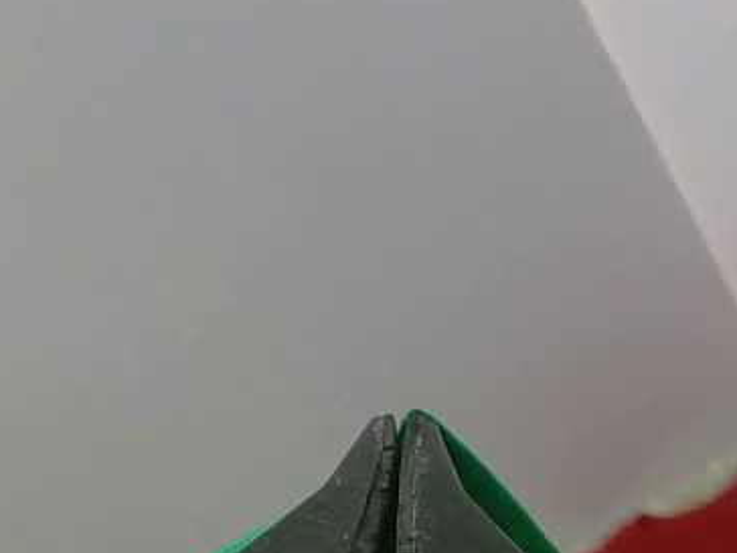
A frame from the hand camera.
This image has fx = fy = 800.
est. distance the spot at [195, 373] to the spot at [84, 280] (mm)	122
camera distance the spot at [679, 357] minus the spot at [339, 45] (mm)	133
true distance the spot at [339, 45] to the spot at [146, 361] (mm)	314
